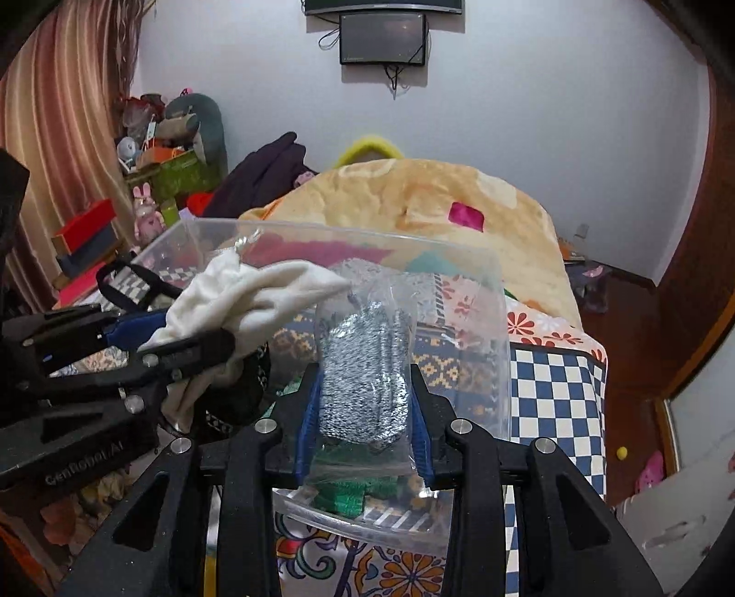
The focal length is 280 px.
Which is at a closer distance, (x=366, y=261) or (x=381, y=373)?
(x=381, y=373)

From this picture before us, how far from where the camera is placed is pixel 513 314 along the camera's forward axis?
0.880ft

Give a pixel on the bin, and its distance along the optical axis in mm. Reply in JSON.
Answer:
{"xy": [501, 349], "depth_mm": 110}

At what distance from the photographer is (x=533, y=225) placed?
0.582 metres

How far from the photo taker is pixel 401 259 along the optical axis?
0.181 m

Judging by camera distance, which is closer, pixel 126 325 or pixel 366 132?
pixel 126 325

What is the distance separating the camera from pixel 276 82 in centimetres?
111.4

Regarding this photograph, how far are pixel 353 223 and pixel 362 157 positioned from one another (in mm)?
909

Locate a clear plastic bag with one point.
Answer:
(363, 368)

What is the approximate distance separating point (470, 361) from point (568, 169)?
5.113ft

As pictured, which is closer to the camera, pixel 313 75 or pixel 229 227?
pixel 229 227

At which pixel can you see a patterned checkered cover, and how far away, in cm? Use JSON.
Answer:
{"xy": [556, 391], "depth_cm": 16.4}

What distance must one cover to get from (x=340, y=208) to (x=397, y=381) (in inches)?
23.92

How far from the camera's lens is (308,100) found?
3.847 ft

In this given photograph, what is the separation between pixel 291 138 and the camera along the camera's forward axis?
84.0cm

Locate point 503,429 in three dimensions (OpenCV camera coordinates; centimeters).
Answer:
(5.2, 4.5, 8.5)

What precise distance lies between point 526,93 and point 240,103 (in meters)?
1.512

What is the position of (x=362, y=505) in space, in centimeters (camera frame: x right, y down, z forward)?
(0.1, 10.4, 12.1)

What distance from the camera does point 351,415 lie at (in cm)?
9.8

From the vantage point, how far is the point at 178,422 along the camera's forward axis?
0.393ft
